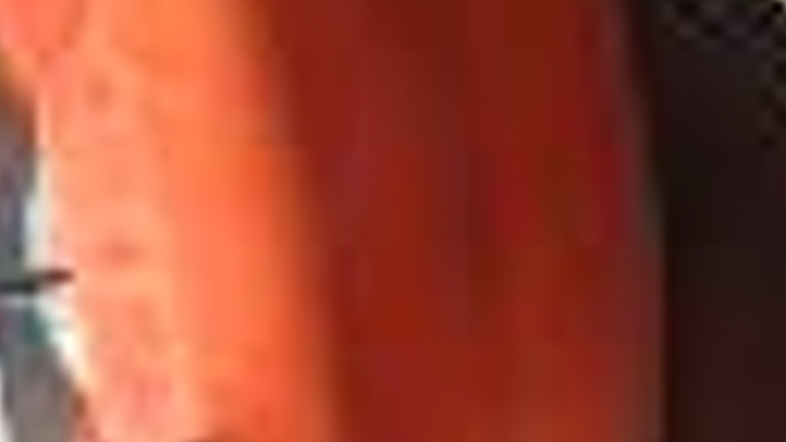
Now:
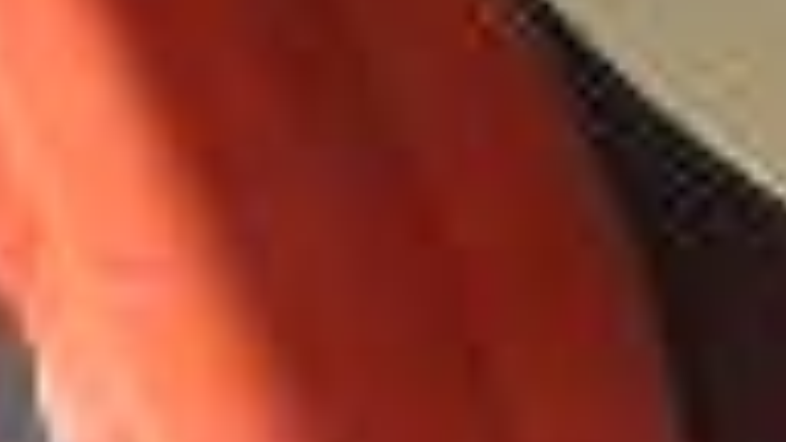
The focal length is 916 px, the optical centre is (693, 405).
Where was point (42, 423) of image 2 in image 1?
[30, 233]
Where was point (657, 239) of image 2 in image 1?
[674, 152]
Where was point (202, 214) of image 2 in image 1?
[256, 24]
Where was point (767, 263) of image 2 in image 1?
[776, 195]
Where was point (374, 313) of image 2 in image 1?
[399, 154]
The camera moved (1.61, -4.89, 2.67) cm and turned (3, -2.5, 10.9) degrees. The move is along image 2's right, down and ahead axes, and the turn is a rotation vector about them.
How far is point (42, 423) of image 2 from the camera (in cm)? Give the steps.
In image 1: (30, 233)
Lens distortion: too large to triangulate
Depth ≈ 156.4 cm
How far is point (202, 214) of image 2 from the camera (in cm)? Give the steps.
In image 1: (256, 24)
Lens distortion: too large to triangulate
Depth ≈ 63.2 cm
